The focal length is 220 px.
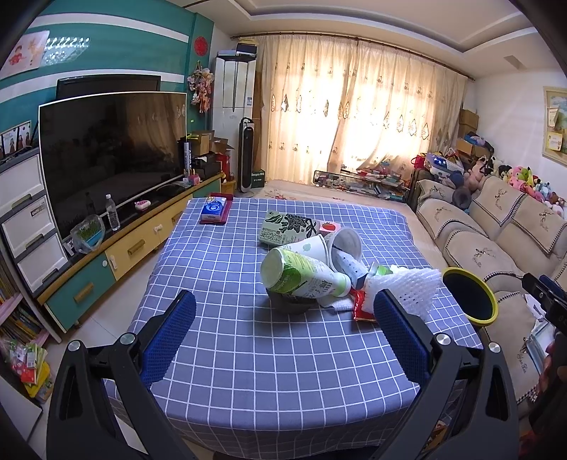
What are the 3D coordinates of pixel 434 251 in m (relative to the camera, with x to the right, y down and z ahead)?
(1.297, 0.148, 1.517)

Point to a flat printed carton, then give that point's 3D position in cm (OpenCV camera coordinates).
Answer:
(287, 226), at (1.2, -1.4, 46.2)

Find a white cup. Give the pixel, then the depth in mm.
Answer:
(346, 242), 419 mm

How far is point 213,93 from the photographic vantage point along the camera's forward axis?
2110 millimetres

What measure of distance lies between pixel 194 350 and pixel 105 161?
5.029 ft

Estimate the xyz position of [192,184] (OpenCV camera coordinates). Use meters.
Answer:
(-0.809, -0.451, 1.848)

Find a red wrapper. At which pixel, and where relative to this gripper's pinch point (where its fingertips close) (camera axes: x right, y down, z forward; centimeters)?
(361,306), offset (12.5, 7.9, 18.0)

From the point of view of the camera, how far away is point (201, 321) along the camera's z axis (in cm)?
29.3

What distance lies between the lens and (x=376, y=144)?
2.59m

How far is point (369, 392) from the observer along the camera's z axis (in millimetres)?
209

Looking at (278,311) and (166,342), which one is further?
(278,311)

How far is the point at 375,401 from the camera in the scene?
19.6cm

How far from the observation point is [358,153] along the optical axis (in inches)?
107.69

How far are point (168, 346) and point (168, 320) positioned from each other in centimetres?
1.2

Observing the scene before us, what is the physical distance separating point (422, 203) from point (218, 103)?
259.6 centimetres

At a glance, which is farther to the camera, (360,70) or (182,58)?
(360,70)

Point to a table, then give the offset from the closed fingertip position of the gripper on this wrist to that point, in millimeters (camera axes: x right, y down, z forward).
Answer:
(227,354), offset (-72, 126, 122)

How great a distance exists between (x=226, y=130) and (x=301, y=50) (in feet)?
5.04

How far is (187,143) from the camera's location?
5.975 feet

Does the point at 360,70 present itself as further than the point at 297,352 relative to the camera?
Yes

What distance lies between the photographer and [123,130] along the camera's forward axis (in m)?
1.16
